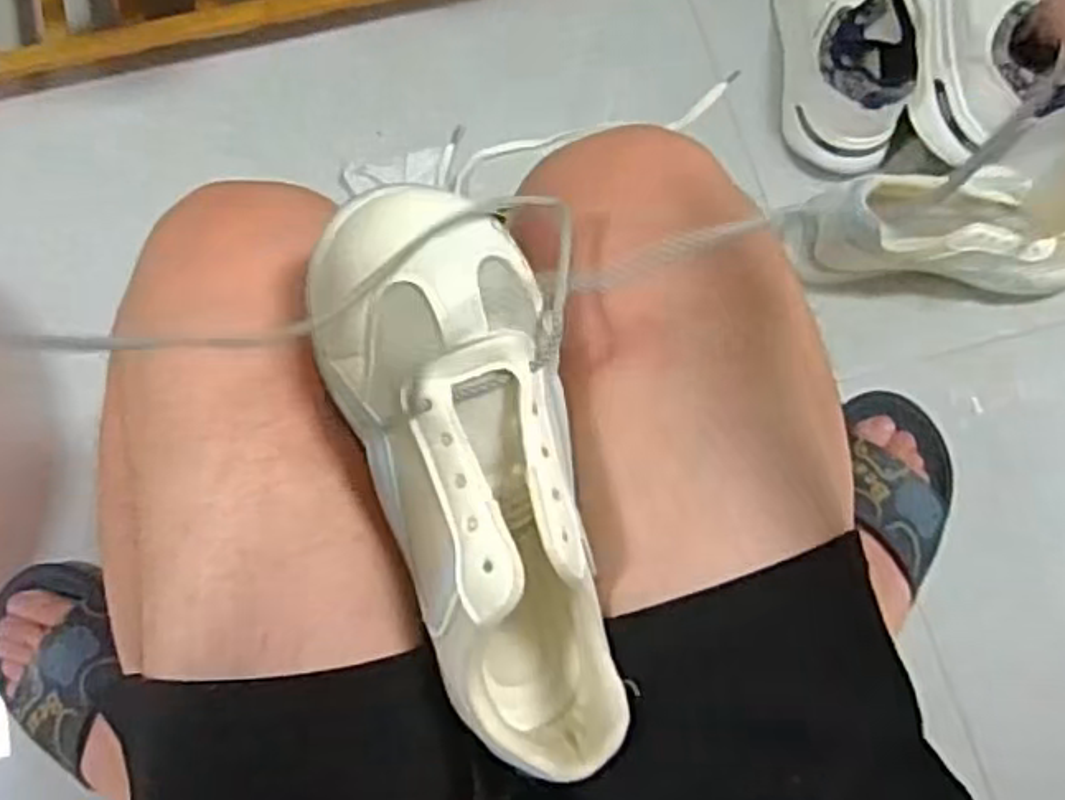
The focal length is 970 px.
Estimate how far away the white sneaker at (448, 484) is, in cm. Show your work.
Edges: (429, 184), (527, 776)
True size across the line of sight ≈ 24.6 cm
Apparent size = √((527 − 429)² + (776 − 184)²) = 600 px
Depth = focal length × true size ÷ apparent size = 970 × 24.6 ÷ 600 = 39.8 cm
